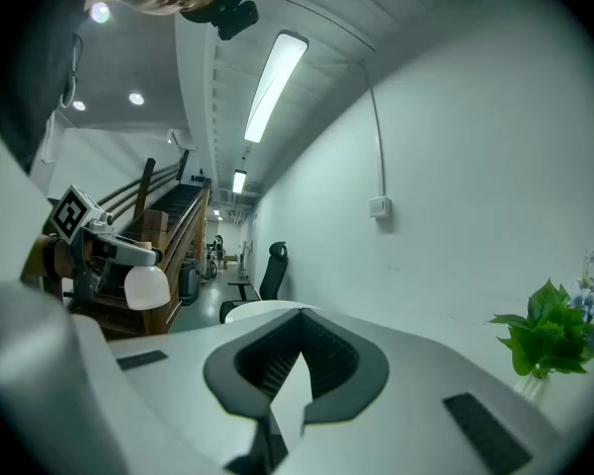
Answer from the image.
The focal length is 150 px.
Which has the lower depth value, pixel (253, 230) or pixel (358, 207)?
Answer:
pixel (358, 207)
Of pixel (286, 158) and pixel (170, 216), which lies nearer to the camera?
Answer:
pixel (286, 158)
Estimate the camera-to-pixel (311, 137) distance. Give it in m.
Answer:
1.41 m
